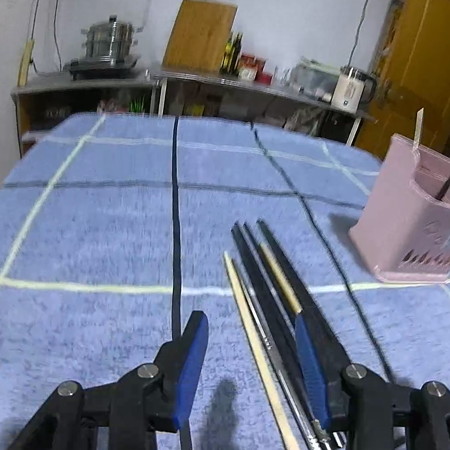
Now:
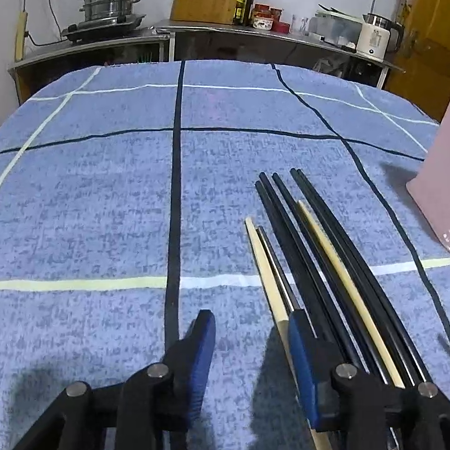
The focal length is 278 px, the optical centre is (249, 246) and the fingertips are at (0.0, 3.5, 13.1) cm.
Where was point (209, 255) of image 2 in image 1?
[199, 275]
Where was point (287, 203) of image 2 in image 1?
[252, 244]
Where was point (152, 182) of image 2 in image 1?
[160, 225]
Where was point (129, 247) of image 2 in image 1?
[147, 267]
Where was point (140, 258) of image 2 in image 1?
[154, 274]
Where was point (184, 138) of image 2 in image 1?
[180, 192]
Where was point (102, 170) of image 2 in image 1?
[121, 211]
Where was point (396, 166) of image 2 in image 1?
[341, 216]
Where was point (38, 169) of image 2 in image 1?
[68, 204]
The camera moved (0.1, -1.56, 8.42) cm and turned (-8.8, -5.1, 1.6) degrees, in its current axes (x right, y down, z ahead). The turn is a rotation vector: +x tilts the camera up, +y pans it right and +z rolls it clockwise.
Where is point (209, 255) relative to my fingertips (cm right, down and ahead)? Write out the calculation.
Match in image 1: (199, 275)
Lens distortion: small
Without the rotation = (199, 275) rotated by (8.8, 5.1, -1.6) degrees = (225, 233)
Shift in y = 233 - 255 = -22 px
Pixels from centre = 233 - 246 = -13 px
Depth = (focal length * move down - pixels from centre * move ahead) / shift = (278 * (-1.56) - (-13) * 8.42) / (-22) = (-433.68 - (-109.46)) / (-22) = -324.22 / (-22) = 14.7 cm
Right of the camera = (x - centre x) * depth / focal length = (209 - 249) * 14.7 / 278 = -2.1 cm
Down from the camera = (y - centre y) * depth / focal length = (255 - 246) * 14.7 / 278 = 0.5 cm
From the fingertips = (right, down, depth) - fingertips = (-2.1, 0.5, 14.7) - (0.0, 3.5, 13.1) = (-2.1, -3.0, 1.6) cm
Between the fingers? no
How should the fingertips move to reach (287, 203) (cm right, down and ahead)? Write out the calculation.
Match in image 1: (252, 244)
Lens distortion: too large to triangulate
Depth ≈ 18.9 cm
Right of the camera = (x - centre x) * depth / focal length = (287 - 249) * 18.9 / 278 = 2.6 cm
Down from the camera = (y - centre y) * depth / focal length = (203 - 246) * 18.9 / 278 = -2.9 cm
From the fingertips = (right, down, depth) - fingertips = (2.6, -2.9, 18.9) - (0.0, 3.5, 13.1) = (2.6, -6.4, 5.8) cm
Between the fingers? no
